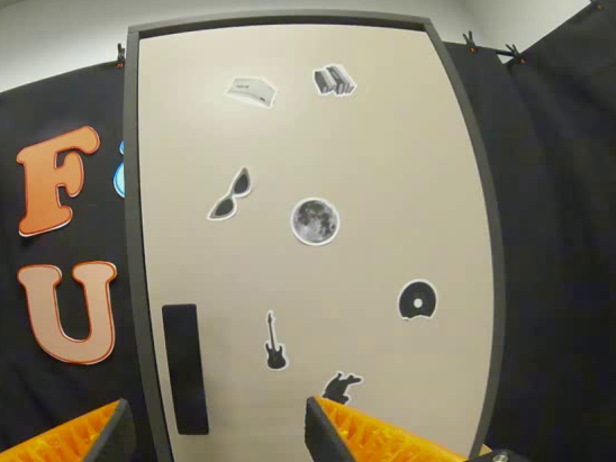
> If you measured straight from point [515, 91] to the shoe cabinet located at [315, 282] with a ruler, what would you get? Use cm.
106.0 centimeters
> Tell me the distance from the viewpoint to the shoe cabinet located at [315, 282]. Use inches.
11.9 inches
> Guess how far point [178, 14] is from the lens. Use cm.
101.9 centimeters
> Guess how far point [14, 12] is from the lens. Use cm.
91.4 centimeters
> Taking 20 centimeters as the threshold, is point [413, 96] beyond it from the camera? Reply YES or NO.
YES
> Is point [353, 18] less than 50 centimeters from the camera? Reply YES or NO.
YES
